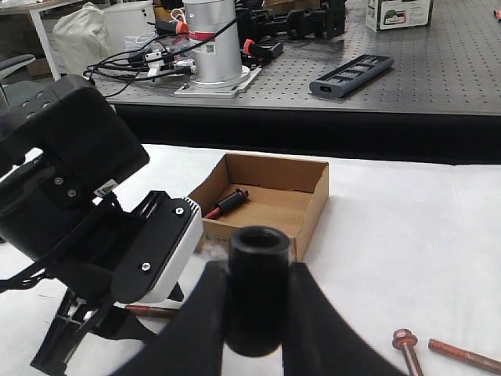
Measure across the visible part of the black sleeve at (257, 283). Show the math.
True span ~ 3.6 cm
Edges: (253, 357), (261, 225)
Span in pixels = sqrt((261 - 253)**2 + (357 - 225)**2) = 132 px
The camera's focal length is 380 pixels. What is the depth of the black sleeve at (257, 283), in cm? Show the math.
Distance from the camera = focal length * true span / span in pixels = 380 * 3.6 / 132 = 10.4 cm
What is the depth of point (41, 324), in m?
0.377
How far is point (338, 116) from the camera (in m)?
0.616
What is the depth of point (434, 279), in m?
0.377
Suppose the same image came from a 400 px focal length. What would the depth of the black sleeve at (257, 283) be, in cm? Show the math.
Distance from the camera = focal length * true span / span in pixels = 400 * 3.6 / 132 = 10.9 cm
